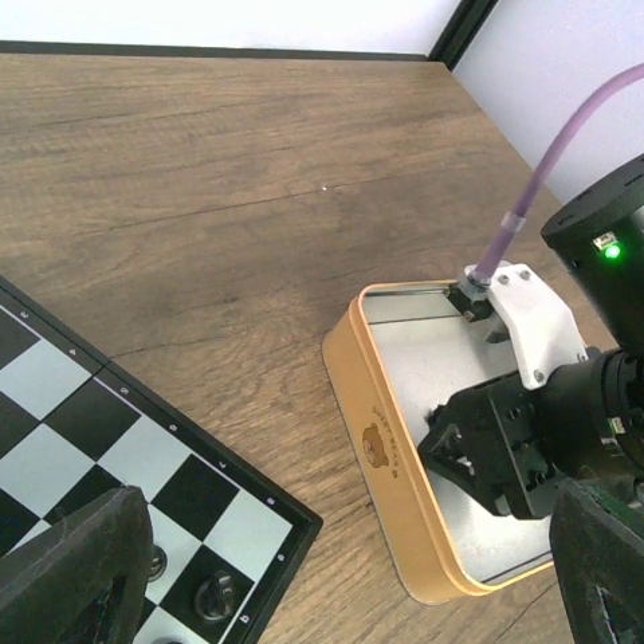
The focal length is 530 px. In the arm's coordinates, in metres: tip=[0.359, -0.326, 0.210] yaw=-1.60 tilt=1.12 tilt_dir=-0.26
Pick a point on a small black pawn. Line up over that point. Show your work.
Small black pawn: pixel (216, 593)
Where the gripper would land: (178, 627)
Error right in the image: about 0.014 m
Error up in the image: about 0.014 m
Image right, in the arm's axes = (cos(yaw), sin(yaw)) = (cos(-1.60), sin(-1.60)) = (-0.029, -1.000)
Image up, in the arm's axes = (-sin(yaw), cos(yaw)) = (1.000, -0.029)
Move = error right * image right + error up * image up = 0.014 * (-0.029, -1.000) + 0.014 * (1.000, -0.029) = (0.014, -0.014) m
New position = tip + move = (0.359, -0.326) + (0.014, -0.014) = (0.373, -0.340) m
Length of the move = sqrt(0.014^2 + (-0.014)^2) = 0.01980 m
Lined up before moving (within 0.02 m)? 0.01980 < 0.02, so yes
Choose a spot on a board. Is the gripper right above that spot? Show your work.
Board: pixel (31, 425)
Where the gripper would land: (178, 627)
Error right in the image: about -0.082 m
Error up in the image: about 0.079 m
Image right, in the arm's axes = (cos(yaw), sin(yaw)) = (cos(-1.60), sin(-1.60)) = (-0.029, -1.000)
Image up, in the arm's axes = (-sin(yaw), cos(yaw)) = (1.000, -0.029)
Move = error right * image right + error up * image up = -0.082 * (-0.029, -1.000) + 0.079 * (1.000, -0.029) = (0.081, 0.080) m
New position = tip + move = (0.359, -0.326) + (0.081, 0.080) = (0.440, -0.246) m
Length of the move = sqrt(0.081^2 + 0.080^2) = 0.114 m
Lined up (within 0.02 m)? 0.114 >= 0.02, so no
